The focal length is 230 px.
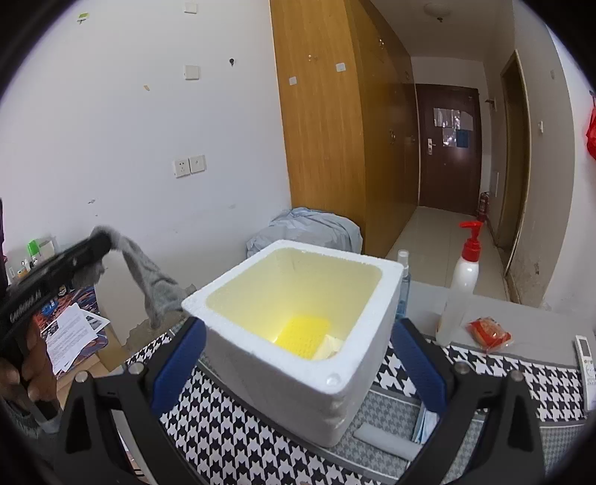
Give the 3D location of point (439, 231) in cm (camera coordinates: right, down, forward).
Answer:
(173.6, -27.6, 241.8)

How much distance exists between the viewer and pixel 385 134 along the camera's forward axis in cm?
148.0

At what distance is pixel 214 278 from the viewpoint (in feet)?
4.15

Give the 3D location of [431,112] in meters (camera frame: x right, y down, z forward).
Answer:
(2.020, -2.135, 2.531)

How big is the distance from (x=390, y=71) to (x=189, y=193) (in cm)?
201.5

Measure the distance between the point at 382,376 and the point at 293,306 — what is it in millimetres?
170

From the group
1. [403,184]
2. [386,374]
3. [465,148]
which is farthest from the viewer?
[465,148]

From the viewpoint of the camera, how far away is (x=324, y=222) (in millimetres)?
1428

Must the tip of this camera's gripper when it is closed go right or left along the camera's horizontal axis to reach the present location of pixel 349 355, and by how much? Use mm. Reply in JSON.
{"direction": "right", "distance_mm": 33}

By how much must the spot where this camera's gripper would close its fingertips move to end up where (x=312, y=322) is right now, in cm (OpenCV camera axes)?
(2.0, 6.5, 19.9)

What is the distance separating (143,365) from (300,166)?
159.1 cm

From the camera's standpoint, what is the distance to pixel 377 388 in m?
0.26

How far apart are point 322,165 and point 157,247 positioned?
3.597 feet

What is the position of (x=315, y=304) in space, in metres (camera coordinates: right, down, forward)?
(0.025, 0.070, 0.315)

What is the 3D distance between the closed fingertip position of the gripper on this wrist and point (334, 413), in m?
0.08

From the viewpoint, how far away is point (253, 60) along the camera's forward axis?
1.05 metres

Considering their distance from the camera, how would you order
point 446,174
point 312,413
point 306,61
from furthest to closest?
point 446,174
point 306,61
point 312,413

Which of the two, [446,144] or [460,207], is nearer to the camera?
[446,144]

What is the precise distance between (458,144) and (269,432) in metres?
3.82

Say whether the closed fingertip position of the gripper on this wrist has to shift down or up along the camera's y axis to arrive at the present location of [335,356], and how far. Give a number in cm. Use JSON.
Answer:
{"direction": "down", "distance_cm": 3.3}

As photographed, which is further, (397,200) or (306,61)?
(397,200)

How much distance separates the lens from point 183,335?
0.09m

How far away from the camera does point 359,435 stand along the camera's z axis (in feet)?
0.64

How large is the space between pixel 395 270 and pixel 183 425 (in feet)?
1.11

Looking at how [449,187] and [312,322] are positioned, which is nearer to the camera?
[312,322]

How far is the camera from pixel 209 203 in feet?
3.75

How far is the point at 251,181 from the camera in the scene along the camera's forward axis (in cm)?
134.5
